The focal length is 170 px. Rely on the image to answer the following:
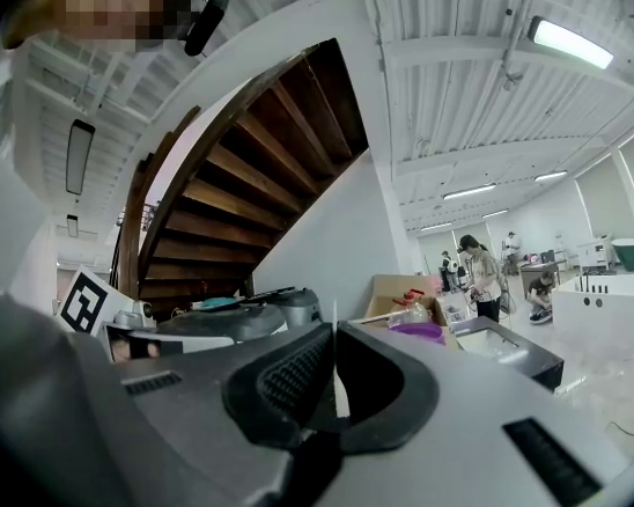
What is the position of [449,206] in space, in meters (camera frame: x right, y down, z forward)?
(3.420, -1.179, 3.694)

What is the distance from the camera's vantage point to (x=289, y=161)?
1345 mm

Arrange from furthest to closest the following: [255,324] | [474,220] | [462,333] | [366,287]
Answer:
[474,220] → [366,287] → [462,333] → [255,324]

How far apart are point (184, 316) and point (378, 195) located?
1.898 m

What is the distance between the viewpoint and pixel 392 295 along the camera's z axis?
146.0 centimetres

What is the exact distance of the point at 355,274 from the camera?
5.780 ft

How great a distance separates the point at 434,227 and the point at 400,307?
481.8 centimetres

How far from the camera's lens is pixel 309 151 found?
4.464 feet

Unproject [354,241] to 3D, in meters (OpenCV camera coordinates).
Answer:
(0.391, -0.125, 1.788)

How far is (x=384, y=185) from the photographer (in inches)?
73.91

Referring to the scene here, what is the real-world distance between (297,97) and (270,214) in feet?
3.578

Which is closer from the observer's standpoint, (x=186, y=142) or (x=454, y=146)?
(x=186, y=142)

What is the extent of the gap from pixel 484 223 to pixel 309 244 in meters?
5.467

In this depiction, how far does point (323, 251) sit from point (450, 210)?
4133 mm

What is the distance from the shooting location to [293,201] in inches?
69.27

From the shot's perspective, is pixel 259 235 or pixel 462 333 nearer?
pixel 462 333

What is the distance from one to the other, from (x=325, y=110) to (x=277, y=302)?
1551 millimetres

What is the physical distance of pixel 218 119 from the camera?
0.802 m

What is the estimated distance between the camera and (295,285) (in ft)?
6.535

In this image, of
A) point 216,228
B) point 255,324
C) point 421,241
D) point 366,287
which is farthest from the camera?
point 421,241

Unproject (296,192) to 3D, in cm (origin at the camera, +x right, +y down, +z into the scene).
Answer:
(-22.0, -63.6, 177.7)

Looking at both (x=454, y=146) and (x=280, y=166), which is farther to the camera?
(x=454, y=146)

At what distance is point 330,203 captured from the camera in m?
1.890
